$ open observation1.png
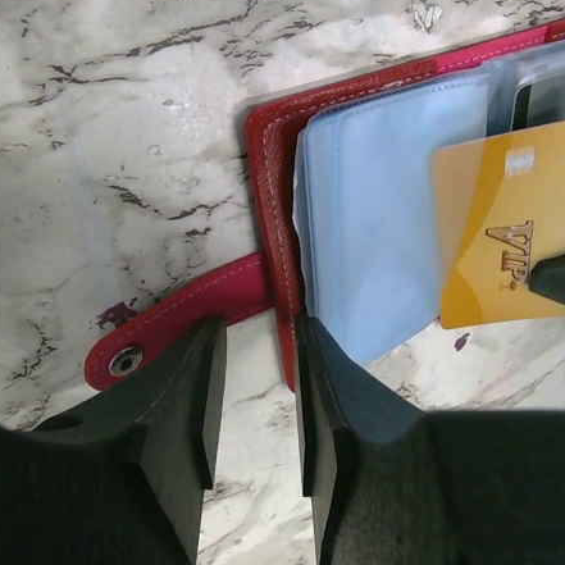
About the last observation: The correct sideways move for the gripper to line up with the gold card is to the right.
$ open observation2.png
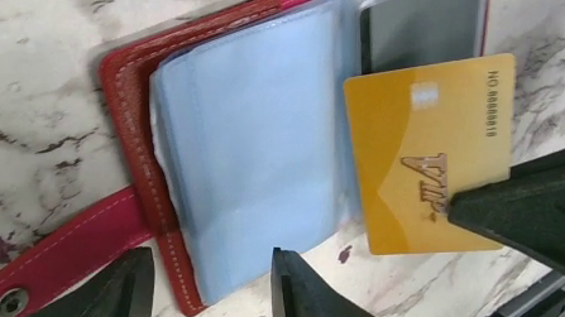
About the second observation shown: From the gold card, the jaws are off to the left as seen in the photo.
